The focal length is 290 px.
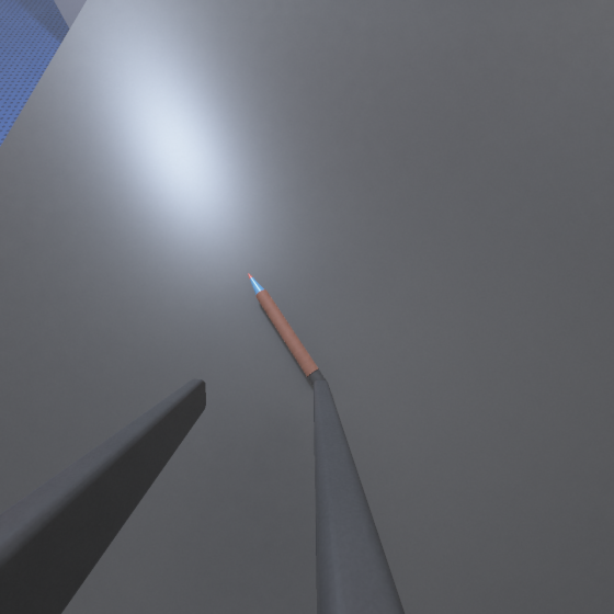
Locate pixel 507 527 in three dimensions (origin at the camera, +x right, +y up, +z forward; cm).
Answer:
(13.2, -14.6, 19.0)

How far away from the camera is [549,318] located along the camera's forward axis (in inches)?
10.10

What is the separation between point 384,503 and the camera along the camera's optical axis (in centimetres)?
19.4

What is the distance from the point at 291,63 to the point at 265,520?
0.55 meters

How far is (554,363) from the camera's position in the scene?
23.9 cm

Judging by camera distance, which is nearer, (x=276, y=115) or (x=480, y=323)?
(x=480, y=323)

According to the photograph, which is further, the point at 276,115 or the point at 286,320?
the point at 276,115

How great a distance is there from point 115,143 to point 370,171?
0.30 m

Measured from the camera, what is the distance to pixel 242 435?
0.21 meters

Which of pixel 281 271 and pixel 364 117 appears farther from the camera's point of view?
pixel 364 117

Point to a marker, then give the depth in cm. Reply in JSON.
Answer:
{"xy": [287, 333], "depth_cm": 23.3}

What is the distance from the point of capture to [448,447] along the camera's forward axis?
0.689 feet

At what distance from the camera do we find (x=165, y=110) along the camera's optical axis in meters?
0.37

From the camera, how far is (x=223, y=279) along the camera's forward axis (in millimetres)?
266

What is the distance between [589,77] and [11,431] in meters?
0.80

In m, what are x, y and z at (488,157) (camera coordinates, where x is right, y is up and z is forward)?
(0.218, 0.180, 0.347)

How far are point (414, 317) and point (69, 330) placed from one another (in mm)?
293

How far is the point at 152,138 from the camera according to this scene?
0.35 m
